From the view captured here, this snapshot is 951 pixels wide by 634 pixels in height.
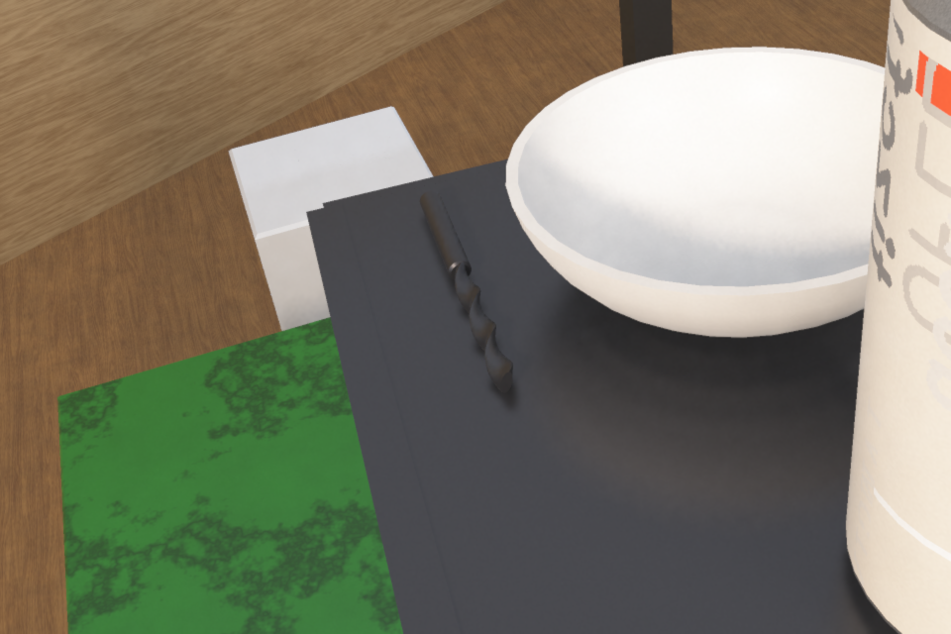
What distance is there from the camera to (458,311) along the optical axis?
0.312 m

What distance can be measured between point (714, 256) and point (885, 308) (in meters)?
0.125

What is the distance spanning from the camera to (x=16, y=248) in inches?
100.64

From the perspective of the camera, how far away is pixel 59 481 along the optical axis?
1.999 meters

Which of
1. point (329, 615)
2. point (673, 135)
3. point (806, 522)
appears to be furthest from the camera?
point (329, 615)

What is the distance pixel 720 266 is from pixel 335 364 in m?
0.515

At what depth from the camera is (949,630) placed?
0.666 ft

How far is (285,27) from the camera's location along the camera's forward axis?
2.805m

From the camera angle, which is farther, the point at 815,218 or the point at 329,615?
the point at 329,615

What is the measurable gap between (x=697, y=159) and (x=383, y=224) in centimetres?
9.1

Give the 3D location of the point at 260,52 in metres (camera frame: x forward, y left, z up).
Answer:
(2.784, 0.495, 0.607)

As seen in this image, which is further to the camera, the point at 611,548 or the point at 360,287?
the point at 360,287

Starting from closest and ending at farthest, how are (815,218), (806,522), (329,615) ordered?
(806,522) → (815,218) → (329,615)

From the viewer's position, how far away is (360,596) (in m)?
0.640

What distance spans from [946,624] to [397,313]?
0.519 ft

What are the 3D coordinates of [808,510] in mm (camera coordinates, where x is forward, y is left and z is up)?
(245, -67, -39)

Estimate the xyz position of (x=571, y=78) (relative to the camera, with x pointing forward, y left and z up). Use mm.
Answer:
(2860, -226, 563)

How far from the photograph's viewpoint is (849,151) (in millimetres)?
321

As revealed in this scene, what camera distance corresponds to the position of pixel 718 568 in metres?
0.237

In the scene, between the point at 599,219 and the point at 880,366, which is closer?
the point at 880,366

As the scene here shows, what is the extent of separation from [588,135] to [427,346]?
0.076 metres

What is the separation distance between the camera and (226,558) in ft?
2.212

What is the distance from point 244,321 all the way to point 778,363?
2.061 m
